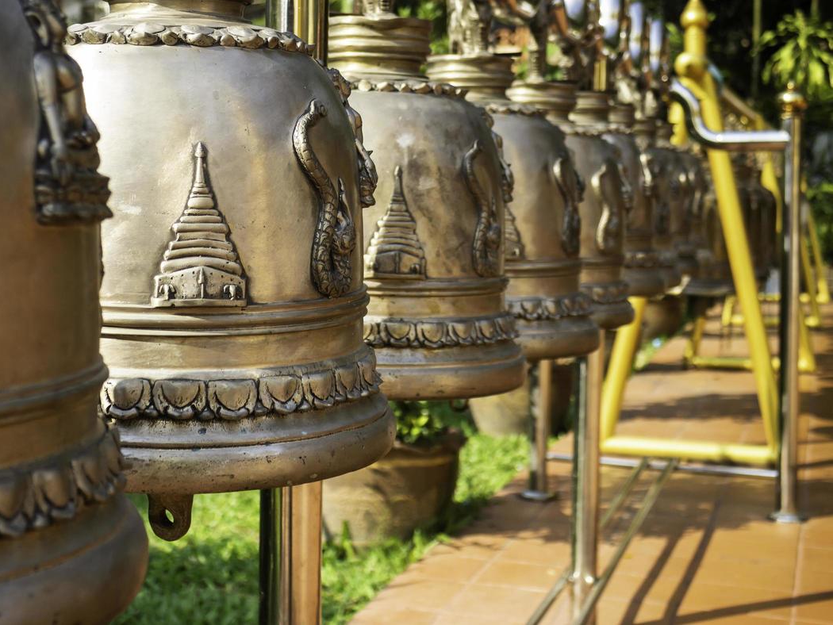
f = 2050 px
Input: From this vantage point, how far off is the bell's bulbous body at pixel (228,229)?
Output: Depth: 1.97 metres.
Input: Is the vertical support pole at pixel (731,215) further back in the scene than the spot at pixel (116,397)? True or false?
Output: True.
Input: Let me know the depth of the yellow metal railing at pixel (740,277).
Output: The yellow metal railing at pixel (740,277) sits about 4.77 metres away.
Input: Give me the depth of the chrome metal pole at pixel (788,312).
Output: Somewhere near 4.46 metres.
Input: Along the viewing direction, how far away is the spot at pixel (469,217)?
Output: Roughly 2.35 metres.
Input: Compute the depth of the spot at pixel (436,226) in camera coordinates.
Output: Maybe 2.33 metres.
